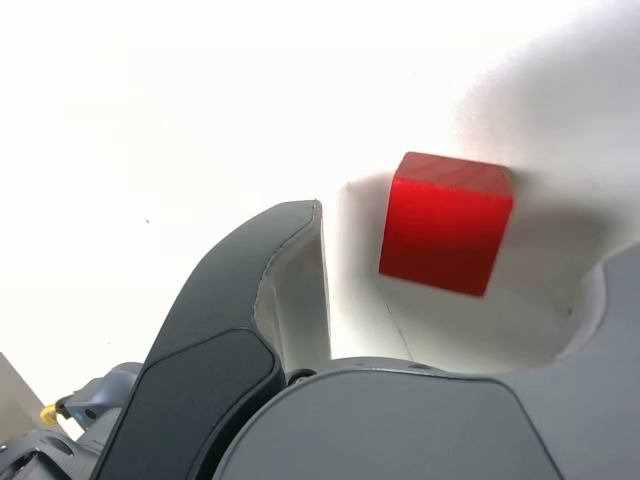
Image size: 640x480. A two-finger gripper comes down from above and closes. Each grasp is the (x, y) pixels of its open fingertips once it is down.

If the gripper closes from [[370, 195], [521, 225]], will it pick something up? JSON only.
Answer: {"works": true}

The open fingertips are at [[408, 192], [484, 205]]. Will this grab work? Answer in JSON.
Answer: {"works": false, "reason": "too_narrow"}

